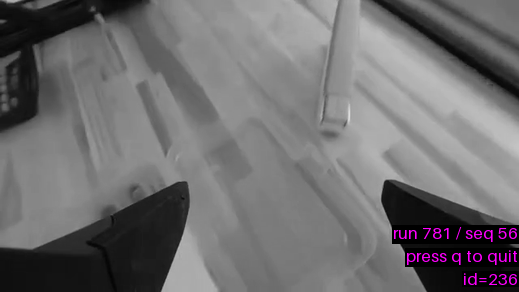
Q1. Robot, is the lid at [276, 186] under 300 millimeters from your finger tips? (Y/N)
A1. Y

